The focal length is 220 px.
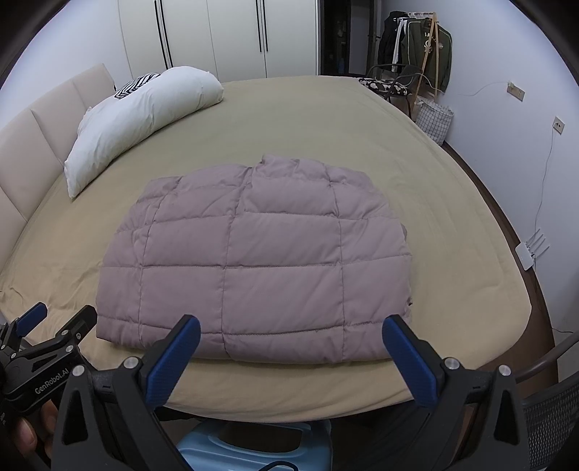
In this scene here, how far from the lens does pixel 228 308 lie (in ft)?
0.826

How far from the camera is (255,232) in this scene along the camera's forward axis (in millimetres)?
300

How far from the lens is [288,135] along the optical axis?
0.648 meters

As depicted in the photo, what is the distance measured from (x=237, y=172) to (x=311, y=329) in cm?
29.2

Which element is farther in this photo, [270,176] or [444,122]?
[444,122]

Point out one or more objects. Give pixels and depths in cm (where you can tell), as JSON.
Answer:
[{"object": "olive bed sheet", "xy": [452, 217], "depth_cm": 40.3}, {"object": "checked basket", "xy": [434, 120], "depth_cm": 147.0}, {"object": "mauve quilted puffer jacket", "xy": [261, 261], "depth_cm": 27.8}, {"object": "light blue stool", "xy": [253, 449]}, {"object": "clothes rack", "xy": [426, 55]}, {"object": "white pillow", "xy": [138, 120], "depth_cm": 65.4}]

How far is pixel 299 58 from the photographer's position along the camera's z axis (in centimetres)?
155.5

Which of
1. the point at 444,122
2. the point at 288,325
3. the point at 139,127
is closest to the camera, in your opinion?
the point at 288,325

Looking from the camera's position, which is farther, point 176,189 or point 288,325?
point 176,189

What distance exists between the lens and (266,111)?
79.4cm

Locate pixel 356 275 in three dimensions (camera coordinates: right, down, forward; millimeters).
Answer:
(82, 31, 264)

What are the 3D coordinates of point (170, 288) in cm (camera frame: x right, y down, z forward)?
(-15.7, 5.0, 26.5)

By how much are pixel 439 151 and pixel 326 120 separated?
425 millimetres

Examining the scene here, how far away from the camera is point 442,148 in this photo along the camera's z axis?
1.710 meters

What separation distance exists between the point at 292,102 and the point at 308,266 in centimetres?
90.2

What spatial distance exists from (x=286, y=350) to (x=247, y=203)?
0.216m

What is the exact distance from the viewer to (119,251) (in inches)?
11.47

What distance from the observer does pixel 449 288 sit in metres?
0.307
